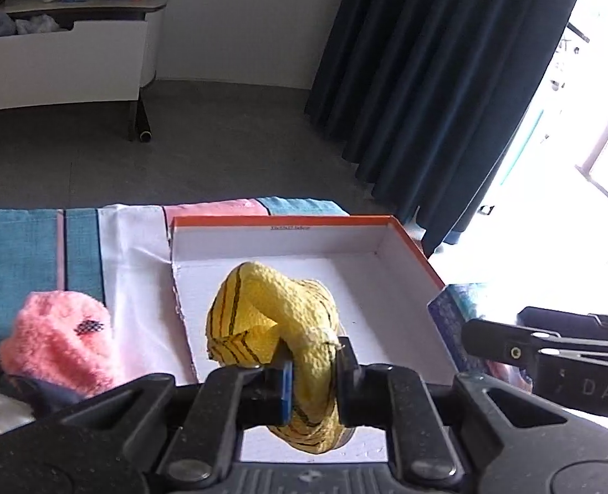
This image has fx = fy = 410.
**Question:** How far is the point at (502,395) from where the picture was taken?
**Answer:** 8.0 cm

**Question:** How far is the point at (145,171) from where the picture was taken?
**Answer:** 112.9 cm

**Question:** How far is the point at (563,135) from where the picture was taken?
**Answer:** 197.4 cm

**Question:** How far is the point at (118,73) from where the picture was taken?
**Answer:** 96.6 cm

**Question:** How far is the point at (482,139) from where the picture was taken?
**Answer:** 94.9 cm

